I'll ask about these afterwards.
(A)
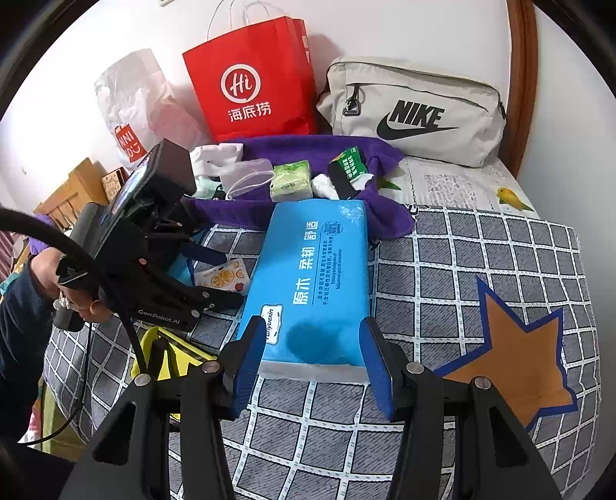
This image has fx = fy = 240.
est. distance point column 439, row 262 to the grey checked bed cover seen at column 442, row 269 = 0.8 centimetres.
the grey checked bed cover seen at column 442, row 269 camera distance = 21.6 centimetres.
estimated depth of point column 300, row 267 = 17.1 centimetres.
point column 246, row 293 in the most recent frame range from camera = 23.5 centimetres.
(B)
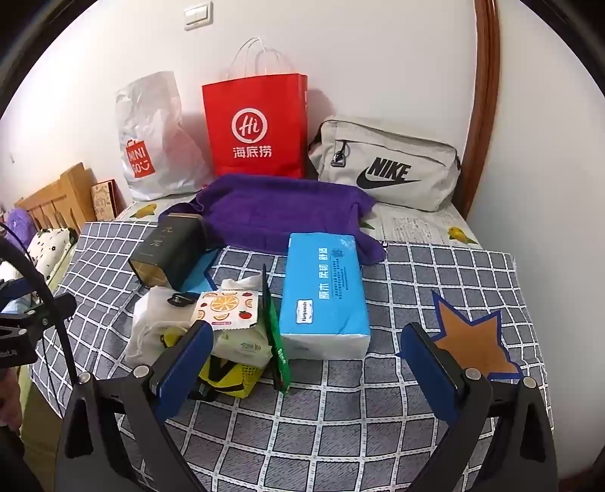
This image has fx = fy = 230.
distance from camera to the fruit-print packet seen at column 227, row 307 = 21.3 centimetres.
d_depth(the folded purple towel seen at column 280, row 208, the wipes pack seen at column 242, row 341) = 27.5 centimetres.
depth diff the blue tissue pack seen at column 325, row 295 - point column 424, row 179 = -22.0 centimetres.
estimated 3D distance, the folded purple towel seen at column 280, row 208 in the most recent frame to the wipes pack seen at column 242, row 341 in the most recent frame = 32.4 centimetres.
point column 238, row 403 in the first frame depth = 6.8 centimetres.
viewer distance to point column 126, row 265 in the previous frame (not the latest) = 12.5 centimetres.
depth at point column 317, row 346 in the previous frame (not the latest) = 13.5 centimetres.
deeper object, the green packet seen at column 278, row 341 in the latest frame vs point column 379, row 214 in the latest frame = Point column 379, row 214 in the latest frame.
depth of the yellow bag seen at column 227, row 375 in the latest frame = 19.1 centimetres.
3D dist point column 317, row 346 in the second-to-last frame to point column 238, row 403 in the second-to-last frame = 7.3 centimetres.
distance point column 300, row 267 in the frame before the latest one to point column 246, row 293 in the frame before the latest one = 9.2 centimetres.
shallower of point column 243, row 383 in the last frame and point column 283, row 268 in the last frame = Point column 243, row 383 in the last frame.
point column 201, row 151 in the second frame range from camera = 51.8 centimetres.
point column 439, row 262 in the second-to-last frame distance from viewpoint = 22.0 centimetres.
